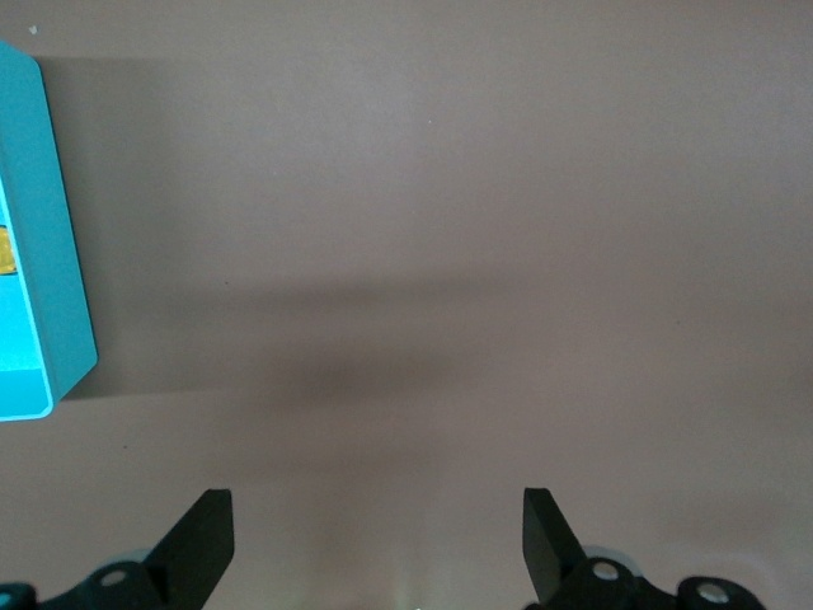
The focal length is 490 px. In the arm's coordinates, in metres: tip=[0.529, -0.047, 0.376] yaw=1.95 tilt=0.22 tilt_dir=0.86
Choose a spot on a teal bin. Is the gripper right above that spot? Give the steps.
Teal bin: at (46, 333)
Where the gripper would land: (363, 268)
Offset right in the image ≈ -0.281 m
Offset up in the image ≈ -0.029 m
Image right, in the arm's axes = (cos(yaw), sin(yaw)) = (cos(1.95), sin(1.95)) = (-0.370, 0.929)
Image up, in the arm's axes = (-sin(yaw), cos(yaw)) = (-0.929, -0.370)
Move = offset right × image right + offset up × image up = -0.281 × (-0.370, 0.929) + (-0.029) × (-0.929, -0.370) = (0.131, -0.250) m
Target = tip + move = (0.529, -0.047) + (0.131, -0.250) = (0.660, -0.297) m
Distance to move = √(0.131² + (-0.250)²) = 0.282 m
Lined up (within 0.02 m)? 0.282 ≥ 0.02, so no
